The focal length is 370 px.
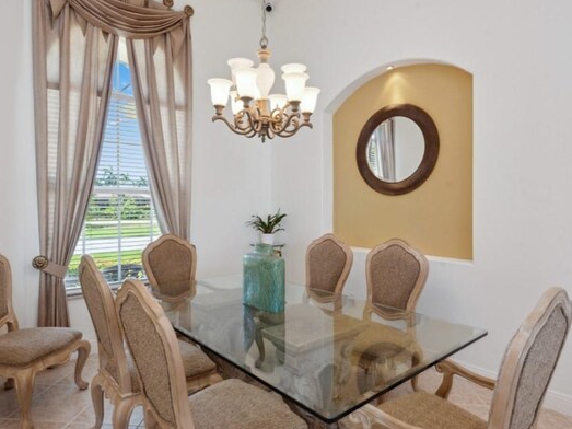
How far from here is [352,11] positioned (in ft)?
12.0

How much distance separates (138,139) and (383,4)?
2.65 meters

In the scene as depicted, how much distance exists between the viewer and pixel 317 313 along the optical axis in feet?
7.49

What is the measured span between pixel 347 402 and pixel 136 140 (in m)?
3.16

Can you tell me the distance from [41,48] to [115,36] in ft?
2.10

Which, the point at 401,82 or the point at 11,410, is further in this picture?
the point at 401,82

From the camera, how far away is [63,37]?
2.99m

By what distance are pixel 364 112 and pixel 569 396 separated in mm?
2760

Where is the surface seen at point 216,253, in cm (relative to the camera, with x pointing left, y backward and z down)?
(79, -418, 43)

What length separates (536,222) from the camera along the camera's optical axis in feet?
8.46

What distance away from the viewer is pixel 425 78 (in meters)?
3.30

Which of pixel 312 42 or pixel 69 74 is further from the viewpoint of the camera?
pixel 312 42

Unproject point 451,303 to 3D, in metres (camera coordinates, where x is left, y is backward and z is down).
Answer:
(-1.32, -3.04, 0.71)

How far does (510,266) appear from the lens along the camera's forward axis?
8.90 feet

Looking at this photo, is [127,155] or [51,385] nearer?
[51,385]

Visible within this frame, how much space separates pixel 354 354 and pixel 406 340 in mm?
337

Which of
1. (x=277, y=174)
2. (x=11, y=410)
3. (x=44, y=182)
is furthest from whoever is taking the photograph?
(x=277, y=174)

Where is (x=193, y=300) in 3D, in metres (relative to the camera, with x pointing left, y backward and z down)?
(0.64, -2.56, 0.59)

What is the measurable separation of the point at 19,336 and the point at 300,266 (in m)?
2.69

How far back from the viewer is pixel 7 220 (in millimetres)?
2772

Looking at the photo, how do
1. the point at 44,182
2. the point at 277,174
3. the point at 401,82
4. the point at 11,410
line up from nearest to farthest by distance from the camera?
the point at 11,410 → the point at 44,182 → the point at 401,82 → the point at 277,174

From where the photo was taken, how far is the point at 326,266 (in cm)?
315

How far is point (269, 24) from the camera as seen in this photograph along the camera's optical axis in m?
4.54
